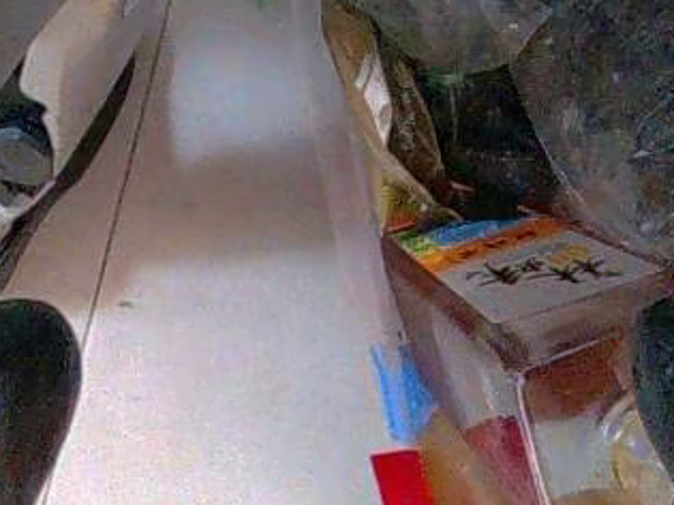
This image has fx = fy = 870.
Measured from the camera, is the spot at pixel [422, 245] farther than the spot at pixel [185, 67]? nope
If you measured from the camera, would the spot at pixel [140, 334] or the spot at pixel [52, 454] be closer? the spot at pixel [52, 454]
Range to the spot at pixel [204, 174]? 0.576 m
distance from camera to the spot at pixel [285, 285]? 0.591 m
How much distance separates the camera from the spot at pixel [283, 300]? 0.590 m
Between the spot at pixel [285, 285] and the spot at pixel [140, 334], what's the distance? 0.104 m
